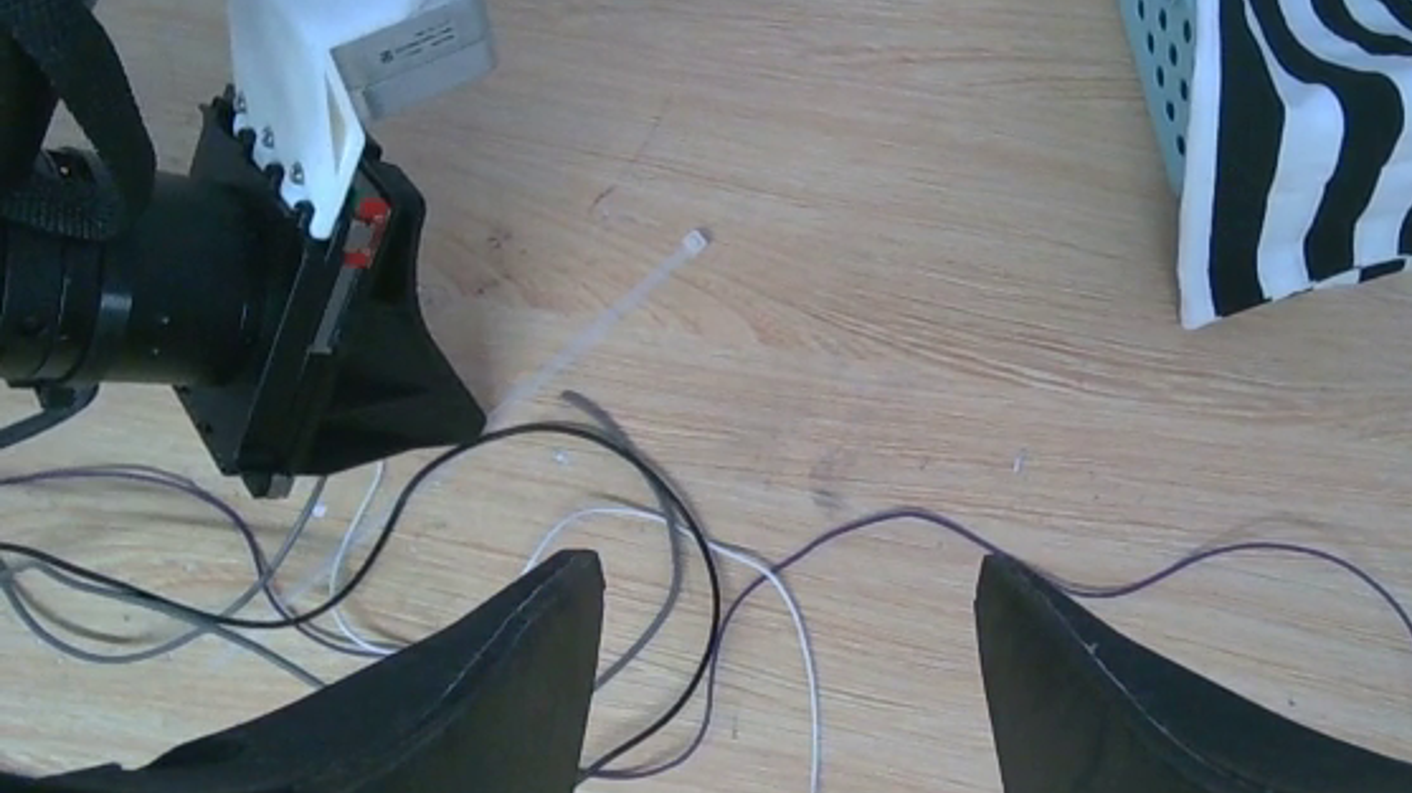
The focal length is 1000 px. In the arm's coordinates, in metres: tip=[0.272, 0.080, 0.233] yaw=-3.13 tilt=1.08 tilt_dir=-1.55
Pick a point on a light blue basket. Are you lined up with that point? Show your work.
Light blue basket: pixel (1147, 1)
Going straight down, the gripper lands at: (816, 628)
Error right in the picture ≈ 0.128 m
Error up in the picture ≈ 0.235 m
Picture right, in the arm's axes = (cos(yaw), sin(yaw)) = (cos(-3.13), sin(-3.13)) = (-1.000, -0.012)
Picture up, in the arm's axes = (-sin(yaw), cos(yaw)) = (0.012, -1.000)
Move = error right × picture right + error up × picture up = 0.128 × (-1.000, -0.012) + 0.235 × (0.012, -1.000) = (-0.125, -0.237) m
New position = tip + move = (0.272, 0.080) + (-0.125, -0.237) = (0.147, -0.157) m
Length of the move = √((-0.125)² + (-0.237)²) = 0.268 m
Lined up (within 0.02 m)? 0.268 ≥ 0.02, so no
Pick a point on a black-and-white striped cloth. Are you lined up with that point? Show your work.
Black-and-white striped cloth: pixel (1405, 107)
Going straight down, the gripper lands at: (816, 628)
Error right in the picture ≈ 0.191 m
Error up in the picture ≈ 0.160 m
Picture right, in the arm's axes = (cos(yaw), sin(yaw)) = (cos(-3.13), sin(-3.13)) = (-1.000, -0.012)
Picture up, in the arm's axes = (-sin(yaw), cos(yaw)) = (0.012, -1.000)
Move = error right × picture right + error up × picture up = 0.191 × (-1.000, -0.012) + 0.160 × (0.012, -1.000) = (-0.189, -0.162) m
New position = tip + move = (0.272, 0.080) + (-0.189, -0.162) = (0.083, -0.082) m
Length of the move = √((-0.189)² + (-0.162)²) = 0.249 m
Lined up (within 0.02 m)? 0.249 ≥ 0.02, so no
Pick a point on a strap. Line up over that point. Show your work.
Strap: pixel (46, 21)
Going straight down, the gripper lands at: (816, 628)
Error right in the picture ≈ -0.140 m
Error up in the picture ≈ 0.107 m
Picture right, in the arm's axes = (cos(yaw), sin(yaw)) = (cos(-3.13), sin(-3.13)) = (-1.000, -0.012)
Picture up, in the arm's axes = (-sin(yaw), cos(yaw)) = (0.012, -1.000)
Move = error right × picture right + error up × picture up = -0.140 × (-1.000, -0.012) + 0.107 × (0.012, -1.000) = (0.141, -0.105) m
New position = tip + move = (0.272, 0.080) + (0.141, -0.105) = (0.413, -0.025) m
Length of the move = √(0.141² + (-0.105)²) = 0.176 m
Lined up before moving (within 0.02 m)? 0.176 ≥ 0.02, so no
